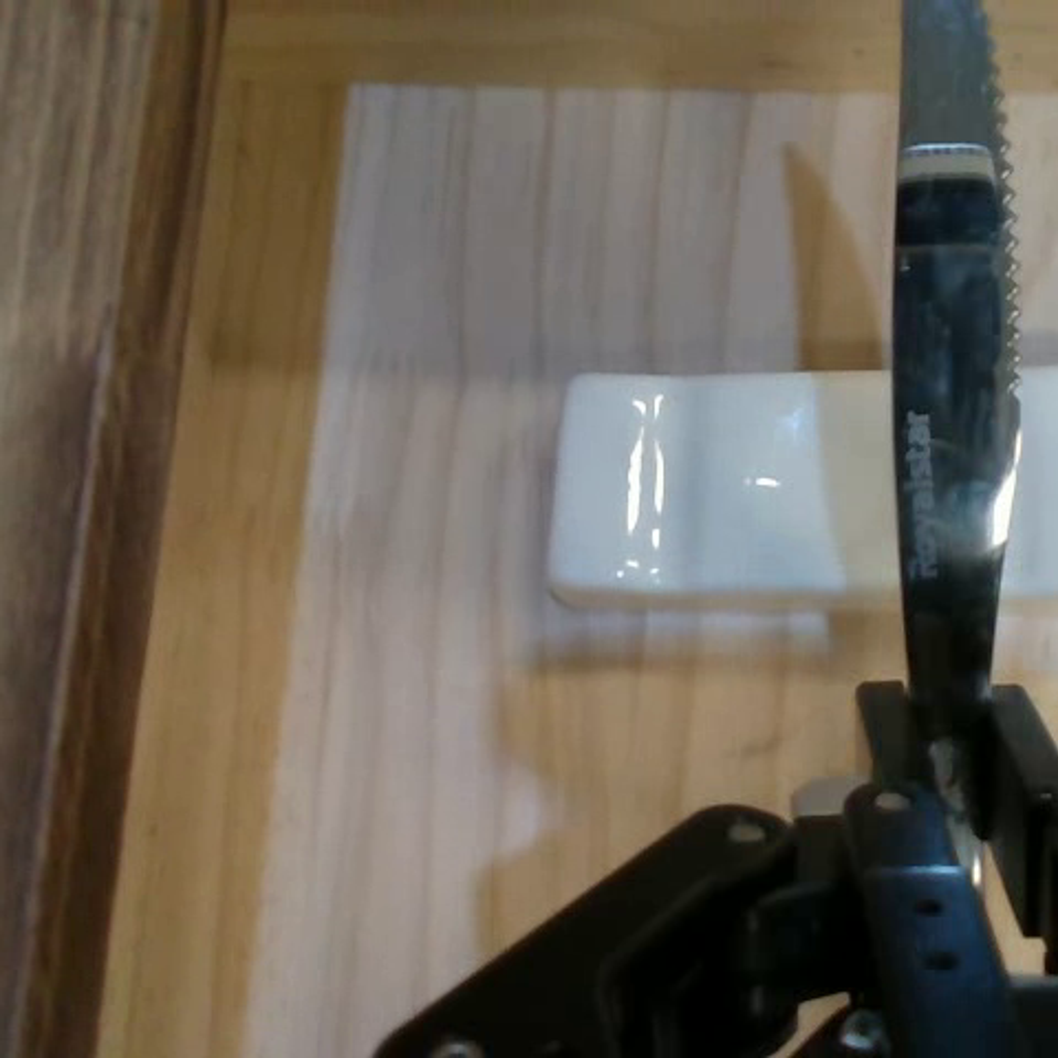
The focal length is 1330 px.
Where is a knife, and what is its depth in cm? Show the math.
Position in the image: (953, 285)
Edge pixels: (893, 369), (1015, 369)
Apparent span = 1015 − 893 = 122 px
Actual span ≈ 1.5 cm
Distance = focal length × actual span ÷ apparent span = 1330 × 1.5 ÷ 122 = 16.4 cm
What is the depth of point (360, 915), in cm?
26.3
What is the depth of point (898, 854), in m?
0.126
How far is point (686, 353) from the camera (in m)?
0.271
